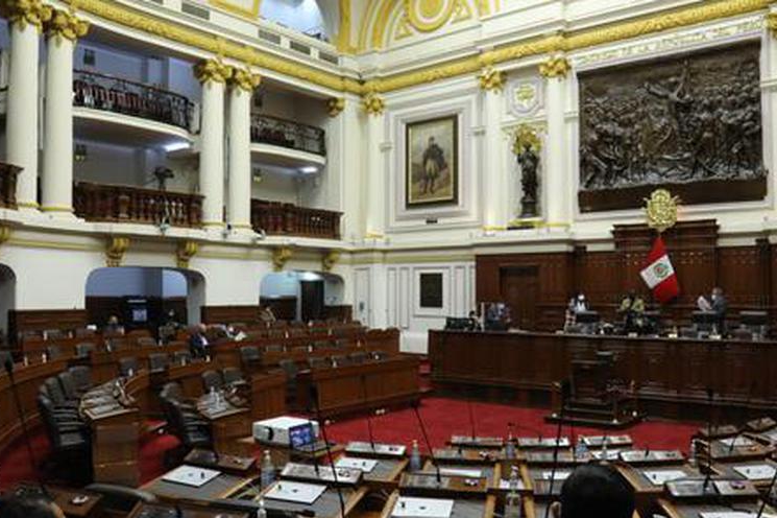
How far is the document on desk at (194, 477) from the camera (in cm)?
399.6
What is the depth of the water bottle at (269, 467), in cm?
391.6
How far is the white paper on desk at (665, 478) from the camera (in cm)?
394.1
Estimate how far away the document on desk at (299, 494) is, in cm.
360.7
